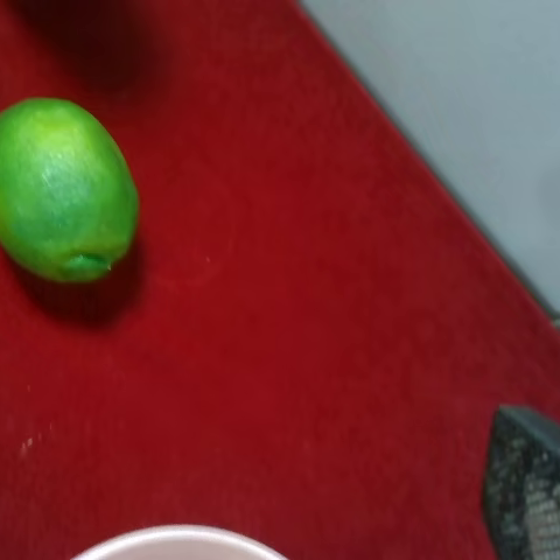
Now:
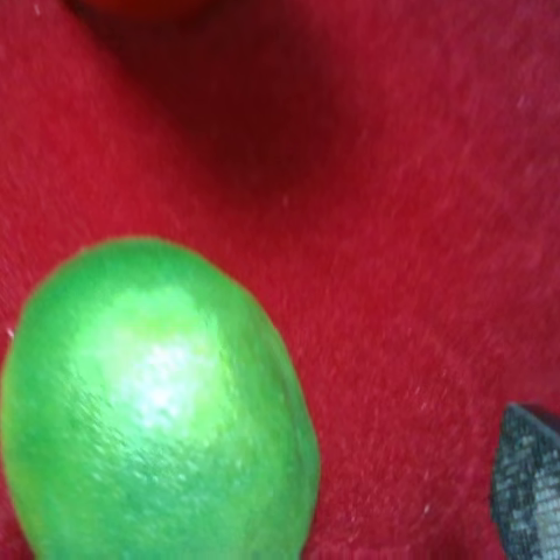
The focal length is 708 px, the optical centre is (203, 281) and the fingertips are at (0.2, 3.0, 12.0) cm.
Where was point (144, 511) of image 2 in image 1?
[54, 198]
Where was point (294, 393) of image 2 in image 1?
[122, 162]
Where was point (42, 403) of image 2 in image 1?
[3, 158]
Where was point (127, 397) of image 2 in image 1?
[43, 151]
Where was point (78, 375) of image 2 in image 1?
[20, 144]
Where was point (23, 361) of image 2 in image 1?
out of view
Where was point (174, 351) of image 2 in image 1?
[63, 132]
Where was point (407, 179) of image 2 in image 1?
[189, 84]
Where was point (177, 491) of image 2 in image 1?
[69, 189]
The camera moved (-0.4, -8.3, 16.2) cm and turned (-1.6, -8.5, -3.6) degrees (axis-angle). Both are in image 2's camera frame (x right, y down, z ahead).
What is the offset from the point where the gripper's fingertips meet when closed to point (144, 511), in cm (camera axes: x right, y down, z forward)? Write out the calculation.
Same point in image 1: (54, 198)
Lens distortion: small
With the camera's turn undone = (54, 198) rotated by (1.6, 8.5, 3.6) degrees = (167, 174)
Disparity in y = 174 - 511 = -337 px
Pixels from centre = 174 - 281 = -107 px
Depth = (focal length × move down - pixels from centre × move ahead) / disparity = (708 × (-8.3) - (-107) × 16.2) / (-337) = (-5876.4 - (-1733.4)) / (-337) = -4143 / (-337) = 12.3 cm
Right of the camera = (x - centre x) × depth / focal length = (144 - 203) × 12.3 / 708 = -1.0 cm
Down from the camera = (y - centre y) × depth / focal length = (511 - 281) × 12.3 / 708 = 4.0 cm
From the fingertips = (right, down, depth) - fingertips = (-1.0, 4.0, 12.3) - (0.2, 3.0, 12.0) = (-1.2, 1.0, 0.3) cm
Would the fingertips close on that exact spot? maybe
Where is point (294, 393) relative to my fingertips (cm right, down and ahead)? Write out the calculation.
Same point in image 1: (122, 162)
Lens distortion: small
With the camera's turn undone = (122, 162) rotated by (1.6, 8.5, 3.6) degrees = (235, 141)
Disparity in y = 141 - 393 = -252 px
Pixels from centre = 141 - 281 = -140 px
Depth = (focal length × move down - pixels from centre × move ahead) / disparity = (708 × (-8.3) - (-140) × 16.2) / (-252) = (-5876.4 - (-2268)) / (-252) = -3608.4 / (-252) = 14.3 cm
Right of the camera = (x - centre x) × depth / focal length = (294 - 203) × 14.3 / 708 = 1.8 cm
Down from the camera = (y - centre y) × depth / focal length = (393 - 281) × 14.3 / 708 = 2.3 cm
From the fingertips = (right, down, depth) - fingertips = (1.8, 2.3, 14.3) - (0.2, 3.0, 12.0) = (1.6, -0.7, 2.3) cm
Would the fingertips close on that exact spot? no
